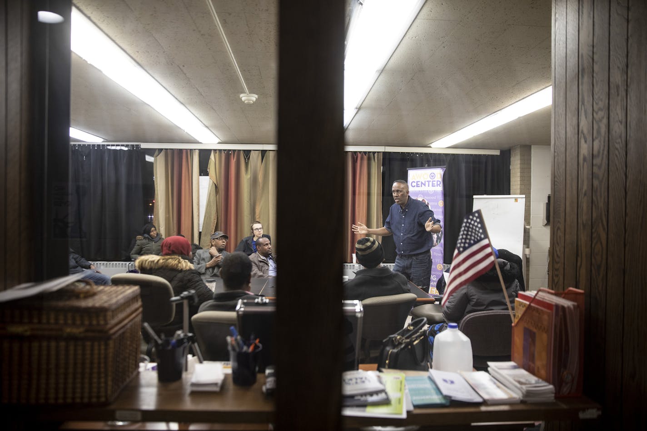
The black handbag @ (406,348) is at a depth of 192.4 centimeters.
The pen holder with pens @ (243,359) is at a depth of 155.7 centimeters.
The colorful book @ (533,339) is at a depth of 169.3 centimeters.
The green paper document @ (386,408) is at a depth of 146.5 centimeters.
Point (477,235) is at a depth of 178.0 centimeters.
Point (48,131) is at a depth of 174.4 centimeters.
